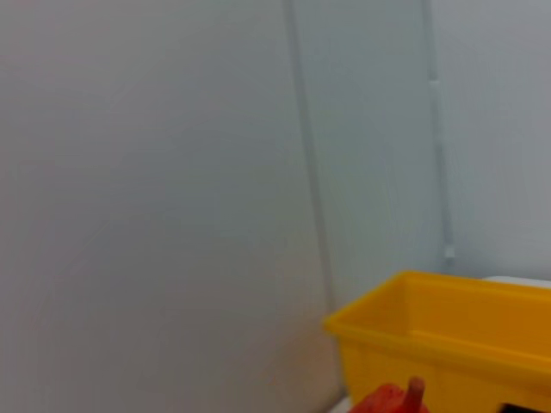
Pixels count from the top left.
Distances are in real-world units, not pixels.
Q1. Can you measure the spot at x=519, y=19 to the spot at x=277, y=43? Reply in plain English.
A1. I'd say 0.448 metres.

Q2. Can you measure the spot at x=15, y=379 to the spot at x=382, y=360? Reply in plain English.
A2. I'd say 0.254 metres.

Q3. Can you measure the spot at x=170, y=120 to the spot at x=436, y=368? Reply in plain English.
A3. I'd say 0.257 metres.

